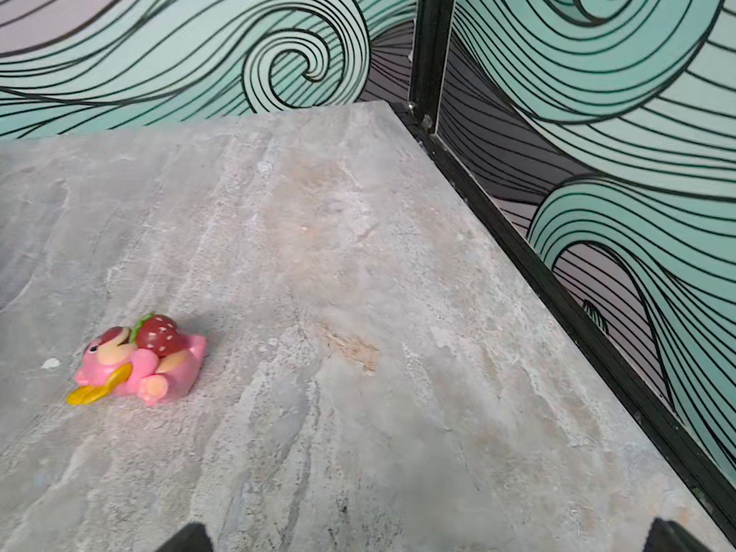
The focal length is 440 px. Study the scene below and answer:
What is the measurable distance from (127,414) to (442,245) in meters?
0.247

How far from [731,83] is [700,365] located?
0.593 feet

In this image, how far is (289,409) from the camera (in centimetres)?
25.9

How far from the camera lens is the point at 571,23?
13.80 inches

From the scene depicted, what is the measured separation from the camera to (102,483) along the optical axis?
0.226m

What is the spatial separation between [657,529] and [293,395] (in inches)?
8.27

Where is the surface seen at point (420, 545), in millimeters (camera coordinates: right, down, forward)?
(27, 127, 212)

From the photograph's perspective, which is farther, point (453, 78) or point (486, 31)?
point (453, 78)

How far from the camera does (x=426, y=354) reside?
0.958 feet

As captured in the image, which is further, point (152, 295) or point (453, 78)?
point (453, 78)

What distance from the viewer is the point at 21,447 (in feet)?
0.774

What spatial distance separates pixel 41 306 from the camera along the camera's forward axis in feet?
0.971

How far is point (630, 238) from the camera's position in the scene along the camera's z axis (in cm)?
33.8

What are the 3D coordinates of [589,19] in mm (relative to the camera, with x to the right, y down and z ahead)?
(174, -187, 334)

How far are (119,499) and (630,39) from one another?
1.352ft

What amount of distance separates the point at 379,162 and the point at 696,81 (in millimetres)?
270

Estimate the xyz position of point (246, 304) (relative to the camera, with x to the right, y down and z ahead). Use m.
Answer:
(-0.081, 0.019, 0.310)

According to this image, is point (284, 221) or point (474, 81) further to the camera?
point (474, 81)

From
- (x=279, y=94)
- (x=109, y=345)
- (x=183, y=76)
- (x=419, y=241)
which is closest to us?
(x=109, y=345)

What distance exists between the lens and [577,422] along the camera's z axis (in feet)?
0.862

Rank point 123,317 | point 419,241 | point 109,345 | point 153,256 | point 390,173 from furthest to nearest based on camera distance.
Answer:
point 390,173 > point 419,241 > point 153,256 > point 123,317 > point 109,345

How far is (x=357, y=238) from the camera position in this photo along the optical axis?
14.52 inches

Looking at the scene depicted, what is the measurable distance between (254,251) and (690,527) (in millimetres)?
330
